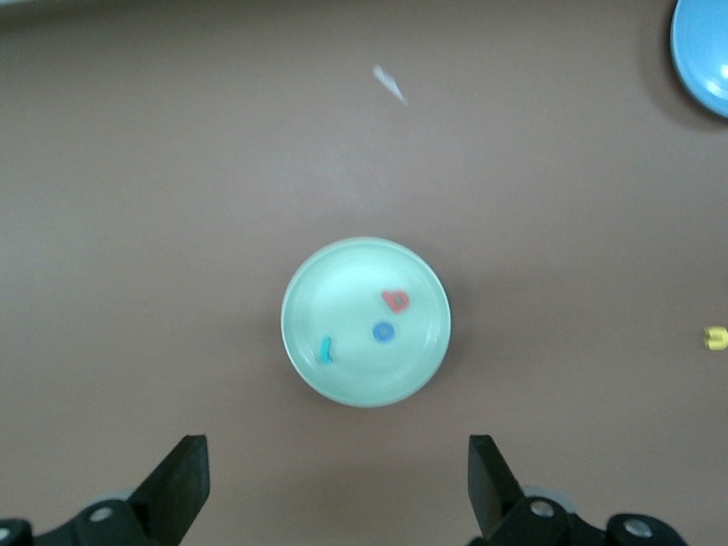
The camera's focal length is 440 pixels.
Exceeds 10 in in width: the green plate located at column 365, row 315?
no

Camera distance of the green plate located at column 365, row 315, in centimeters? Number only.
54

